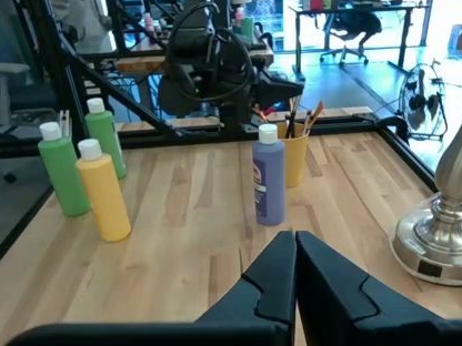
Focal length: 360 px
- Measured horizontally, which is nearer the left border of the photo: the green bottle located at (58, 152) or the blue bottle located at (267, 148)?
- the green bottle
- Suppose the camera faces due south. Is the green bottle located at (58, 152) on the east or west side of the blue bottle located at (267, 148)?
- east
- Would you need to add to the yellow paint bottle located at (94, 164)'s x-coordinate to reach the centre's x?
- yes
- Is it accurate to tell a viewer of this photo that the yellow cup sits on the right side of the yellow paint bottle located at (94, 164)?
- yes
